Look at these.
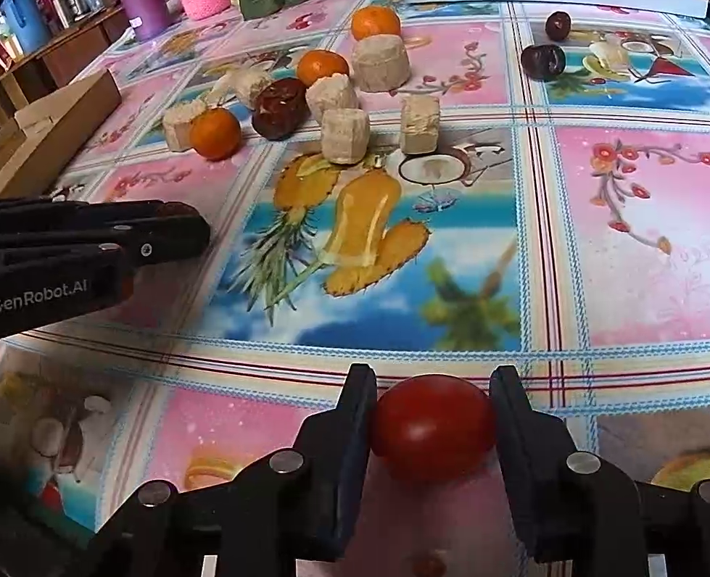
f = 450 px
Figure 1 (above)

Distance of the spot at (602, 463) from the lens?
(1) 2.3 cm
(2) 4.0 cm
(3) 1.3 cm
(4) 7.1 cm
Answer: (4) 7.1 cm
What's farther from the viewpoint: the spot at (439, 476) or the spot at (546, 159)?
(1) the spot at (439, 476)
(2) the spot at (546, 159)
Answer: (2) the spot at (546, 159)
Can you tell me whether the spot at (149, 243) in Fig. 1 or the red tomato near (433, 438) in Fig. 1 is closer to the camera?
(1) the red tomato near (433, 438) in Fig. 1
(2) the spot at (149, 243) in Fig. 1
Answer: (1) the red tomato near (433, 438) in Fig. 1
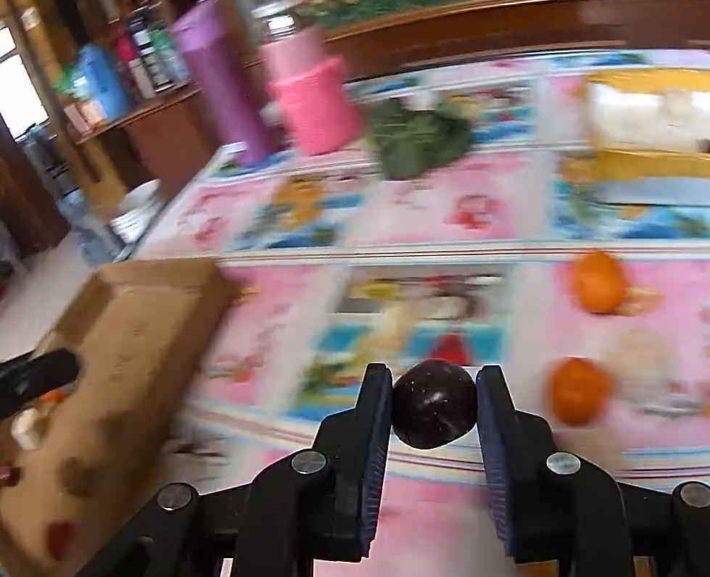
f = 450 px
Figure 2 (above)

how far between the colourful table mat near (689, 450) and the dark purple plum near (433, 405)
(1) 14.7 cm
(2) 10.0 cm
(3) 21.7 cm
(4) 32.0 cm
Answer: (1) 14.7 cm
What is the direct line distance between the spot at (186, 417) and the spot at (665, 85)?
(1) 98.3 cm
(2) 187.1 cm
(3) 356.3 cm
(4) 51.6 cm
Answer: (4) 51.6 cm
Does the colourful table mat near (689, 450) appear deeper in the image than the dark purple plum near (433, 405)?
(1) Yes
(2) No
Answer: (1) Yes
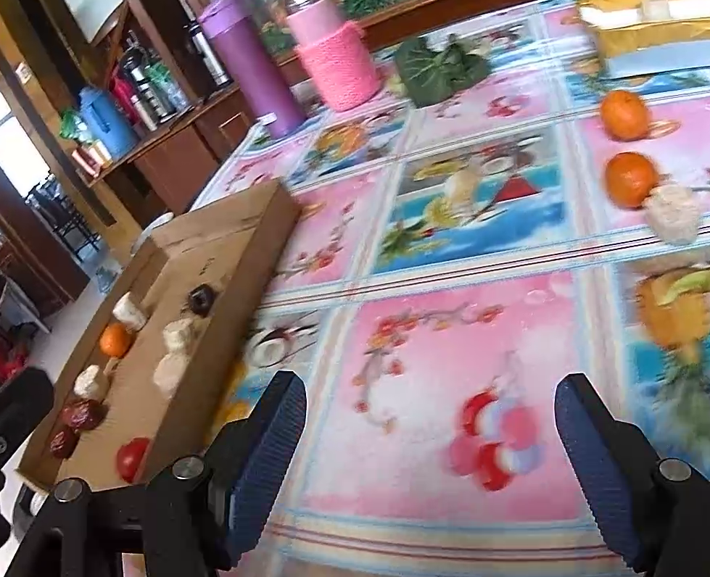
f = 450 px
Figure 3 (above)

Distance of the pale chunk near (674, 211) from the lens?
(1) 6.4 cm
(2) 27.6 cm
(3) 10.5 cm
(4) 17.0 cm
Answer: (4) 17.0 cm
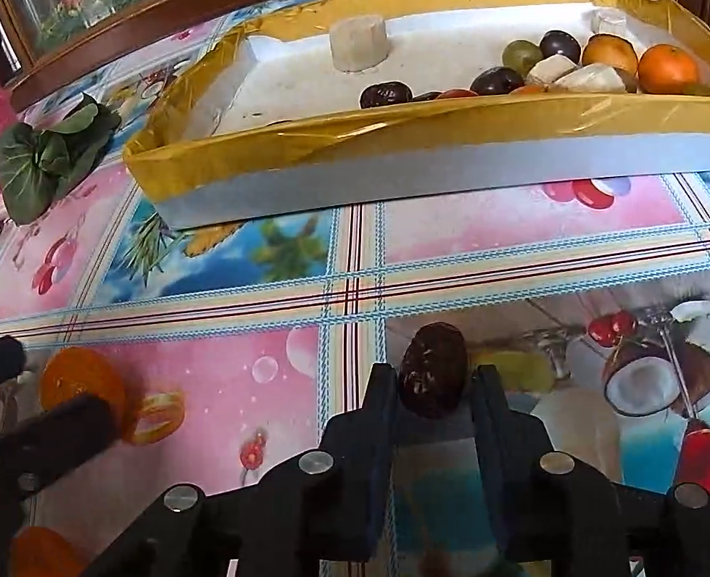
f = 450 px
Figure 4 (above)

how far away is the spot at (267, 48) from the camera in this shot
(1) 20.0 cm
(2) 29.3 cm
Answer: (2) 29.3 cm
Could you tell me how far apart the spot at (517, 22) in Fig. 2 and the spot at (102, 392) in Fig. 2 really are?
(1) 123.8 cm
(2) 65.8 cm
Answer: (1) 123.8 cm
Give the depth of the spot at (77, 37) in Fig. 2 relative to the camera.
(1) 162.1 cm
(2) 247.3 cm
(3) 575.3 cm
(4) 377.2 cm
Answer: (1) 162.1 cm
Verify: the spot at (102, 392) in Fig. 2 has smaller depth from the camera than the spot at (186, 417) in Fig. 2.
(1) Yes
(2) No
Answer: (2) No
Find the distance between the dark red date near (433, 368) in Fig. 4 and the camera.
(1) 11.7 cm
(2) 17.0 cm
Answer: (1) 11.7 cm
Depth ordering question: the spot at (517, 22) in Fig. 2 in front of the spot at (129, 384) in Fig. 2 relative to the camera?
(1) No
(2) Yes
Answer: (1) No
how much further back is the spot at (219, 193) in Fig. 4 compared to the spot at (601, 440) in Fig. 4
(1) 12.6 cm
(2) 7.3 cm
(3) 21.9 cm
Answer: (2) 7.3 cm
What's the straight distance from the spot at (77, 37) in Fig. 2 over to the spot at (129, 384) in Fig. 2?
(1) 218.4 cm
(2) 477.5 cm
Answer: (1) 218.4 cm
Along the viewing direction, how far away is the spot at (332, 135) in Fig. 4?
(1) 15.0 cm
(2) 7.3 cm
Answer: (1) 15.0 cm
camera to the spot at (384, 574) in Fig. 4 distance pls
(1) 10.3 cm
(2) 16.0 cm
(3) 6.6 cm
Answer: (1) 10.3 cm
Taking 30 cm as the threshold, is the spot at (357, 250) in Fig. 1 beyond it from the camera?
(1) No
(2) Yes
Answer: (1) No
